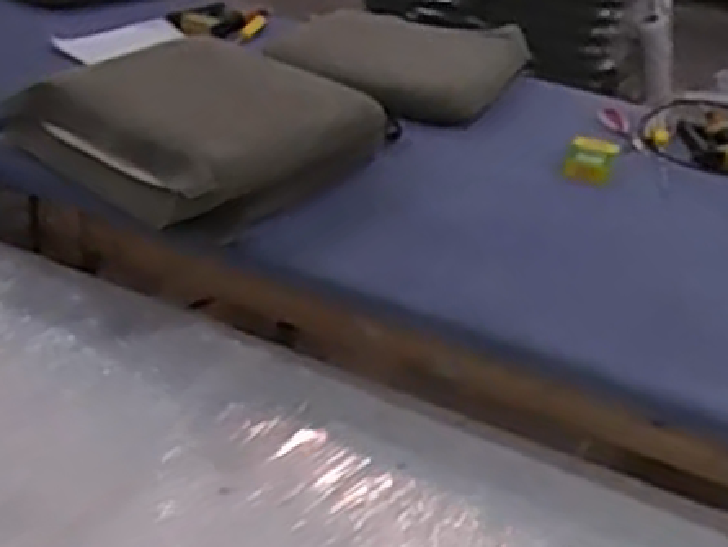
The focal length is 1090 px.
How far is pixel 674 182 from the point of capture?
1.858 m

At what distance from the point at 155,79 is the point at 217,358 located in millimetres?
457

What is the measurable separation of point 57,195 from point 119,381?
372 mm

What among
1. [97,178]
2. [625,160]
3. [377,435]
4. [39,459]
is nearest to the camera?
[39,459]

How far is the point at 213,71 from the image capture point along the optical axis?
1702 mm

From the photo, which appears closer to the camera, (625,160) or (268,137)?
(268,137)

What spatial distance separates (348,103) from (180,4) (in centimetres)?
84.0

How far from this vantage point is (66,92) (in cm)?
159.4

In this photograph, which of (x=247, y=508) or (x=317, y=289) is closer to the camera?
(x=247, y=508)

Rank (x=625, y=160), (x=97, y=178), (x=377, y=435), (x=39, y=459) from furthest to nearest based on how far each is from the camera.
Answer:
(x=625, y=160) > (x=97, y=178) > (x=377, y=435) > (x=39, y=459)

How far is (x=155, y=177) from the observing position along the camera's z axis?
1.506 meters

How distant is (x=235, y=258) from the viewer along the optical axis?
1.527 m

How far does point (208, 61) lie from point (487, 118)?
556 millimetres

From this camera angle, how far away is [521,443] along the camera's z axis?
1.455m

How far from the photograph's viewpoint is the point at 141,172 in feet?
5.024

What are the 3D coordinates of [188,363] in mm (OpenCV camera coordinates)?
(-241, 122, 1480)

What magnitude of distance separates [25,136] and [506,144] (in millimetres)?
822

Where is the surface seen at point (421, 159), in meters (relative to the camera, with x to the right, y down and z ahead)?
(0.094, -0.189, 1.804)

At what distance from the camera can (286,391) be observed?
1464 mm

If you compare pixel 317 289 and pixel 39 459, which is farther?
pixel 317 289

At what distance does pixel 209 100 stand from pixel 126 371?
1.491ft

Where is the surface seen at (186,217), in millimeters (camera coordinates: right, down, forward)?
(-244, -77, 1481)

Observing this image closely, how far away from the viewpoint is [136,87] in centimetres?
162.2
